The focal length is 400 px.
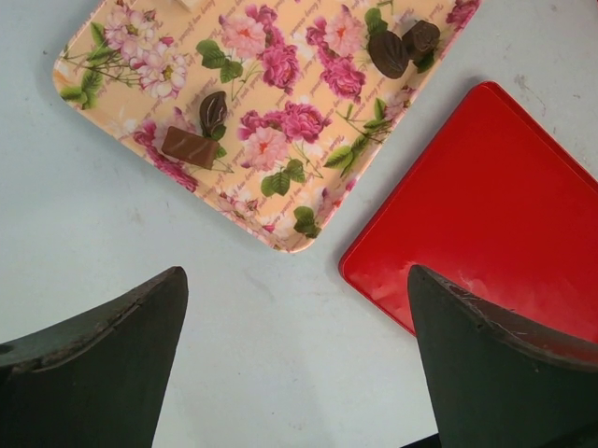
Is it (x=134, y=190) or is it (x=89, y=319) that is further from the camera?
(x=134, y=190)

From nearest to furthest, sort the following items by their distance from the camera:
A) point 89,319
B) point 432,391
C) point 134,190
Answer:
point 89,319
point 432,391
point 134,190

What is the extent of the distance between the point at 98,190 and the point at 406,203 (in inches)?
9.11

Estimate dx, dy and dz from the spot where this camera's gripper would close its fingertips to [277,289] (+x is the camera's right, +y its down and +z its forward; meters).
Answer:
(-0.016, 0.032, 0.159)

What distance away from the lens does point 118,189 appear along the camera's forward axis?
0.946 ft

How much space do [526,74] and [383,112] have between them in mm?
135

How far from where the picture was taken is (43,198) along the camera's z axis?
281mm

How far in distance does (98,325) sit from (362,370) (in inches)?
10.51

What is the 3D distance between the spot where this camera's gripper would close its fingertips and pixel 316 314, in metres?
0.17

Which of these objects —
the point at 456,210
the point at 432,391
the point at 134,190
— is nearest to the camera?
the point at 432,391

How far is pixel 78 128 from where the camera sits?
0.28 m

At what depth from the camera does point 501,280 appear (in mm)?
334

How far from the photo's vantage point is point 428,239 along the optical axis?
1.061 feet

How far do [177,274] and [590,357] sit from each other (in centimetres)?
11.6

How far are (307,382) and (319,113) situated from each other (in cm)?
20.9

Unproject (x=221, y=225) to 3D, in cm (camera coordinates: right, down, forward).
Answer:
(-5.7, 0.1, 30.0)

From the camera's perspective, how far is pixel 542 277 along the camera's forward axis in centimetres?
34.1

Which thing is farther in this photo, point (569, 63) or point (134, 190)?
point (569, 63)

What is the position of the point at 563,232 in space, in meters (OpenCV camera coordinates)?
(0.229, 0.008, 0.343)

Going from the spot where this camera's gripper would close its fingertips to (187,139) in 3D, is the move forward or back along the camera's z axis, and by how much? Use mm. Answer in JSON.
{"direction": "forward", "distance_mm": 132}

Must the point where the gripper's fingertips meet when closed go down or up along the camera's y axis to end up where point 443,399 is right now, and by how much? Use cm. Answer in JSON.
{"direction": "down", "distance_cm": 3.1}

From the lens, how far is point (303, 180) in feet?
1.00

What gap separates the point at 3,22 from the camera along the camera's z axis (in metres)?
0.27

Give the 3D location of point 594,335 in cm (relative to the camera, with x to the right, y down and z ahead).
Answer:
(26.3, 9.9, 35.1)

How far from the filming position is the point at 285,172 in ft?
1.00

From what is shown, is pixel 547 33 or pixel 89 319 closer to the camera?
pixel 89 319

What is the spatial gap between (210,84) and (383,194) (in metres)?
0.15
